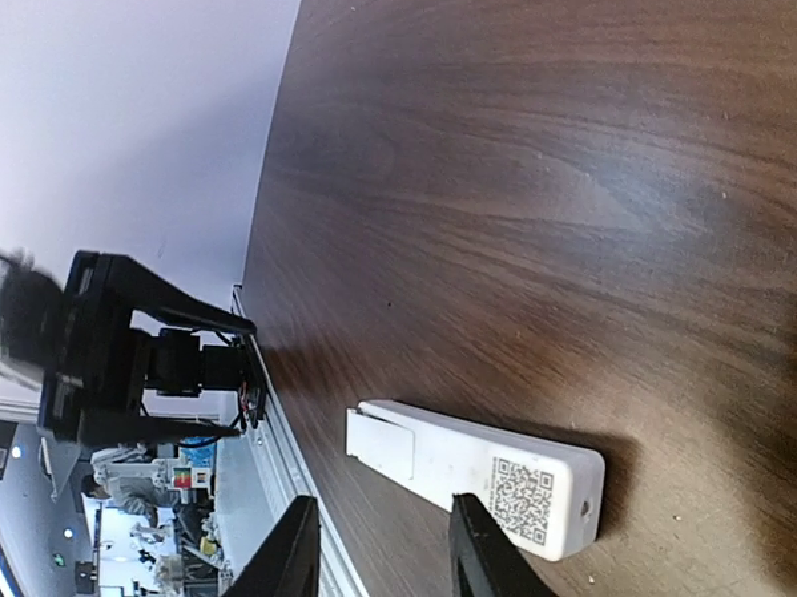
The QR label has a depth from the camera of 132 mm.
